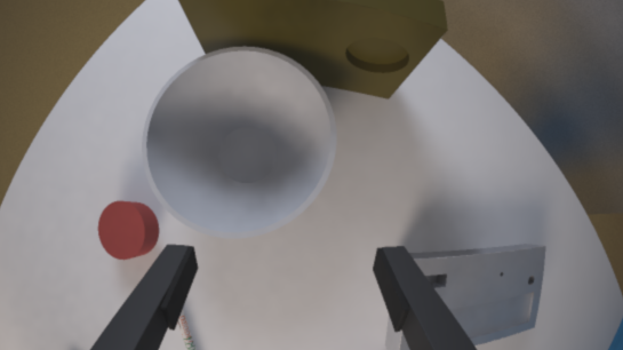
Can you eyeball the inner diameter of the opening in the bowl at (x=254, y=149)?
130 mm.
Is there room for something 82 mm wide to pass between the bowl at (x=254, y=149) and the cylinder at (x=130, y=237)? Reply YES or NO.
NO.
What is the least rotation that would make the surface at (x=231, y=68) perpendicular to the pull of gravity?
64 degrees.
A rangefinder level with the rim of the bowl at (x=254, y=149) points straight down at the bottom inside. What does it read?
67 mm.
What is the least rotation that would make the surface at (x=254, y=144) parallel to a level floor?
0 degrees.
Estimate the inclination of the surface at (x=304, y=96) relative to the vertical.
26 degrees.
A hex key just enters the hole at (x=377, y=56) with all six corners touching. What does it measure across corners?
49 mm.
